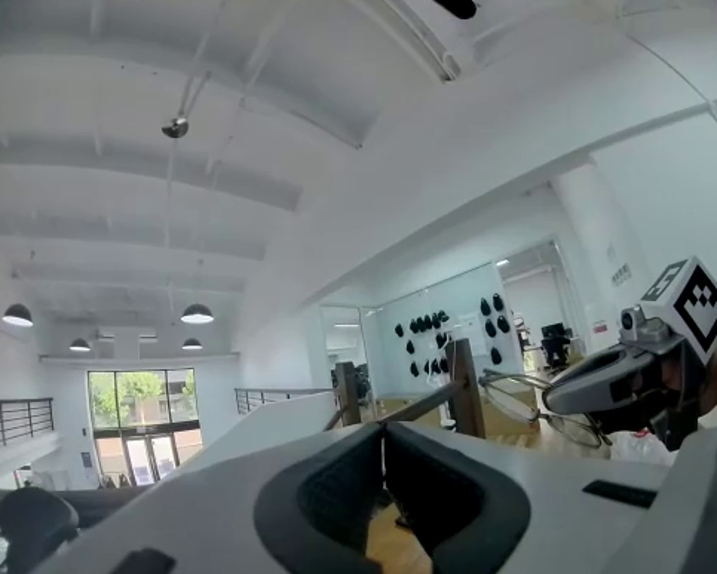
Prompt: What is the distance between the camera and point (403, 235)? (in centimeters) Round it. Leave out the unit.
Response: 177

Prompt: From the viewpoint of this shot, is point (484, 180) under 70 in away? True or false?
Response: true

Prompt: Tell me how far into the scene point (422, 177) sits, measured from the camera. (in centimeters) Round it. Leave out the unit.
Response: 168

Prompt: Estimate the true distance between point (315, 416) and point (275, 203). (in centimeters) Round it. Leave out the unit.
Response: 285

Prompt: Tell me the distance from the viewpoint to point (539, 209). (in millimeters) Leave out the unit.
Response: 2546

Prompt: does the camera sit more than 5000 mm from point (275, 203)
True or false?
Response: false

